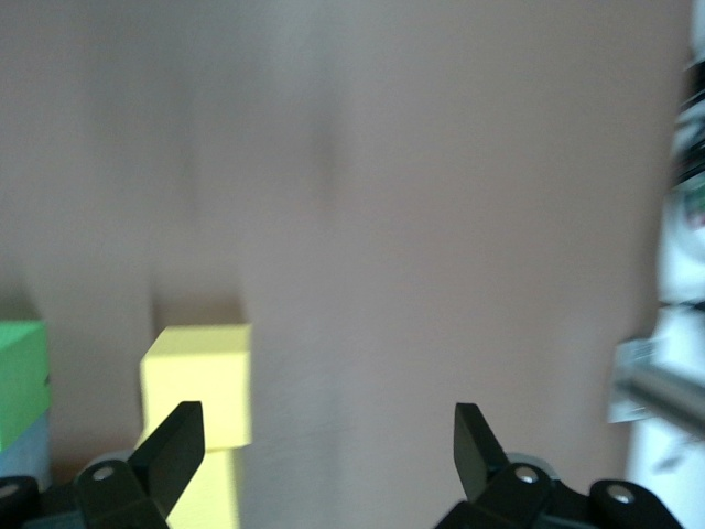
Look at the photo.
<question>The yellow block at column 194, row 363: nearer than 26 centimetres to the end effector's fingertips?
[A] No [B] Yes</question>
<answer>[B]</answer>
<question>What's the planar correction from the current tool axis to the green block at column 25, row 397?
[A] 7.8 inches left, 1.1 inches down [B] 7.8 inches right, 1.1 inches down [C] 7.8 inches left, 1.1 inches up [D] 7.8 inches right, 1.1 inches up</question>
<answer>[A]</answer>
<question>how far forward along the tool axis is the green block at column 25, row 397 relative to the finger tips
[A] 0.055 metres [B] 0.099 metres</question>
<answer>[B]</answer>
